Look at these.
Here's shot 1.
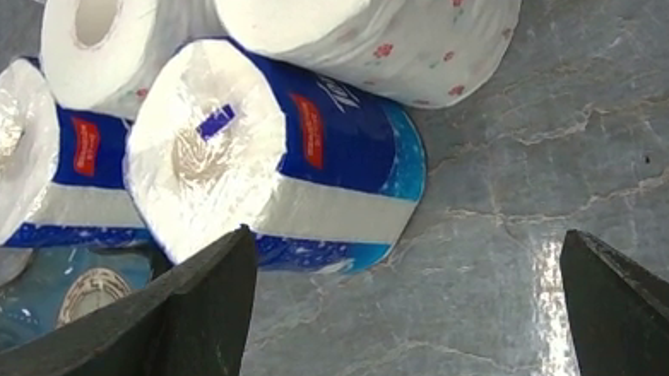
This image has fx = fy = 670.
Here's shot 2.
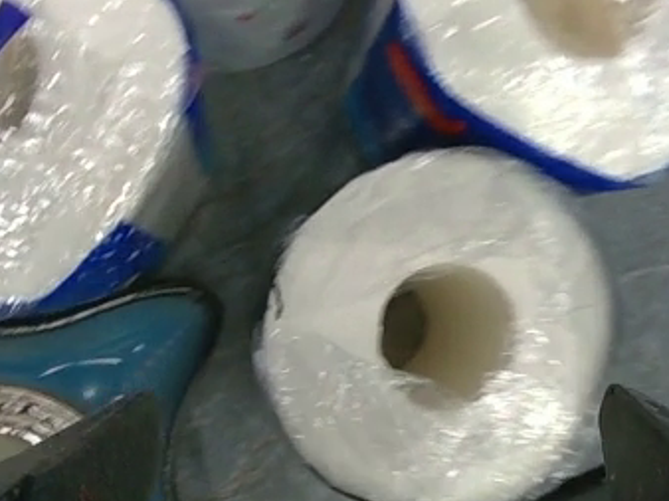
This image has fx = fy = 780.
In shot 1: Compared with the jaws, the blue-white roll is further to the left in the image.
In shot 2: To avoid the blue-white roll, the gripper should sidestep left.
